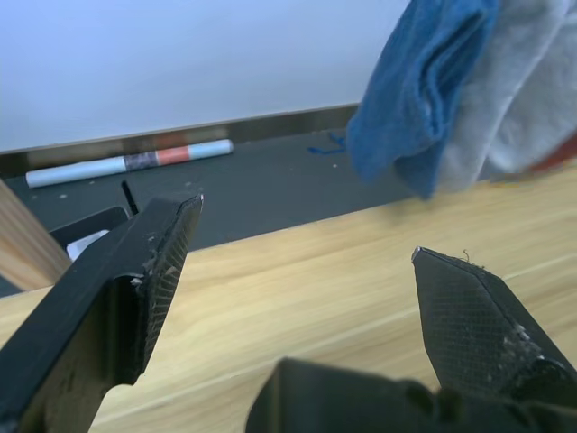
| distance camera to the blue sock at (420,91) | 217 mm. |
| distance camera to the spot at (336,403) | 49 mm. |
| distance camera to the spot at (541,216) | 312 mm. |
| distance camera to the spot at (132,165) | 1048 mm. |
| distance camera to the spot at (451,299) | 86 mm. |
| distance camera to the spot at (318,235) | 308 mm. |
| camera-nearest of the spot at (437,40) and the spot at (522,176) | The spot at (437,40). |
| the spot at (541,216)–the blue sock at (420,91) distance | 190 mm. |
